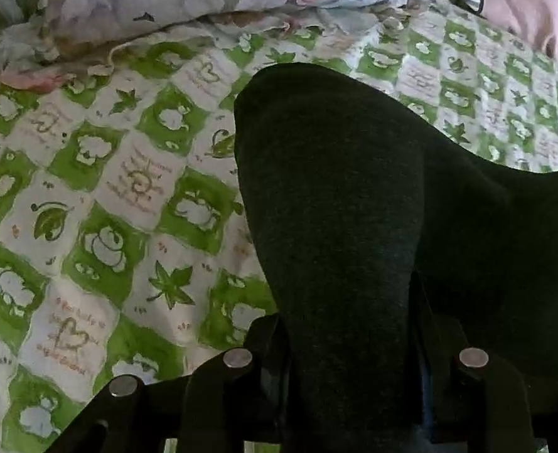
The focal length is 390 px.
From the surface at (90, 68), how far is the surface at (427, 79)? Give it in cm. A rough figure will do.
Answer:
About 28 cm, straight-line.
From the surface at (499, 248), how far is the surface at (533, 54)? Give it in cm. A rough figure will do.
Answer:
About 39 cm, straight-line.
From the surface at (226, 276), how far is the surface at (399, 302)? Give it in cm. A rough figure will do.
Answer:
About 12 cm, straight-line.
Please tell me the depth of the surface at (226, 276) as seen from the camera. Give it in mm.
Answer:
202 mm, roughly.
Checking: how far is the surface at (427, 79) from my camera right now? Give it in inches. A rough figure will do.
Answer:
Approximately 12 in.
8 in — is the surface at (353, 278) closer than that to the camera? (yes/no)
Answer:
yes
